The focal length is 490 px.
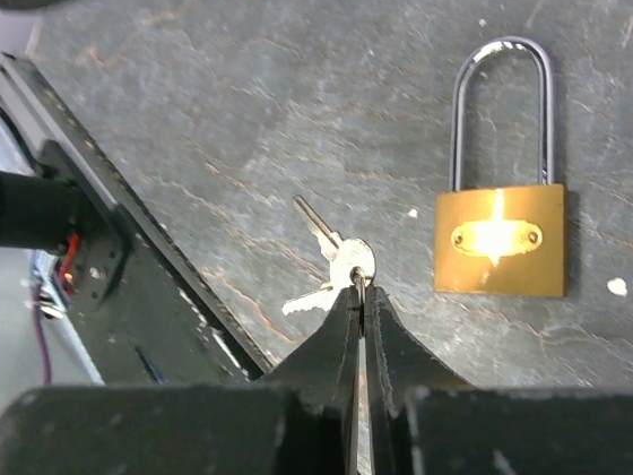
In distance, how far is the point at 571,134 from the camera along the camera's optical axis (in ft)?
0.637

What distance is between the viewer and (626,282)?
17.6 cm

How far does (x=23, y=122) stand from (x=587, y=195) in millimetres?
590

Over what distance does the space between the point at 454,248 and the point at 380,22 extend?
0.454ft

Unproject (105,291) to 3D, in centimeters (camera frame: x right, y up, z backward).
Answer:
(-16.7, -4.3, -40.8)

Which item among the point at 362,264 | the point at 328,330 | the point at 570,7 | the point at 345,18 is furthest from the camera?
the point at 345,18

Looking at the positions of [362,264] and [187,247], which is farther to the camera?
[187,247]

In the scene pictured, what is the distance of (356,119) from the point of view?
0.270 meters

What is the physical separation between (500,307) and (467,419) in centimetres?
19.0

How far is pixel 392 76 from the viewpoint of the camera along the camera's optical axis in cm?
25.6

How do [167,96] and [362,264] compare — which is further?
[167,96]

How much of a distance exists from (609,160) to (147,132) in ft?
1.124

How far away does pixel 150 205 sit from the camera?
0.396 m

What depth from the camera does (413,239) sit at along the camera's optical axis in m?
0.239

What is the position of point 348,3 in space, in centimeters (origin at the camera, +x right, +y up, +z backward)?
(1.9, 13.5, -28.2)

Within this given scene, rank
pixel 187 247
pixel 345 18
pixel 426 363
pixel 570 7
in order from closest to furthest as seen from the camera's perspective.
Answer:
pixel 426 363, pixel 570 7, pixel 345 18, pixel 187 247

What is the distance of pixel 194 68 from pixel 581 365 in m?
0.325

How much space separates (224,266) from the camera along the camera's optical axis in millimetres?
331

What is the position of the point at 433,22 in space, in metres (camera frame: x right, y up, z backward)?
(0.060, 0.110, -0.244)

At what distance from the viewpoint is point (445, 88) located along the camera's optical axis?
9.27 inches

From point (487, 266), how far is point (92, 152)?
1.321 feet

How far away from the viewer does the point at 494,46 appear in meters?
0.217

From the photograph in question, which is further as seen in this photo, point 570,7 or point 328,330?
point 570,7
